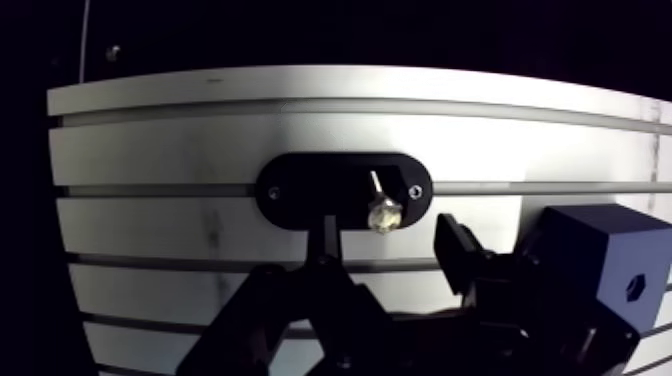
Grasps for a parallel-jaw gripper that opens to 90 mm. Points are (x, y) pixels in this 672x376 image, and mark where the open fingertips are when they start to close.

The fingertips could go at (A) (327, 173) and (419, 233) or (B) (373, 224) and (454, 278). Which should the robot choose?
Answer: A

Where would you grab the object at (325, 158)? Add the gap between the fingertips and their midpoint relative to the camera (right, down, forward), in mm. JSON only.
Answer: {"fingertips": [[357, 254], [360, 143]], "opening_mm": 62, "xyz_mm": [20, 5, 208]}

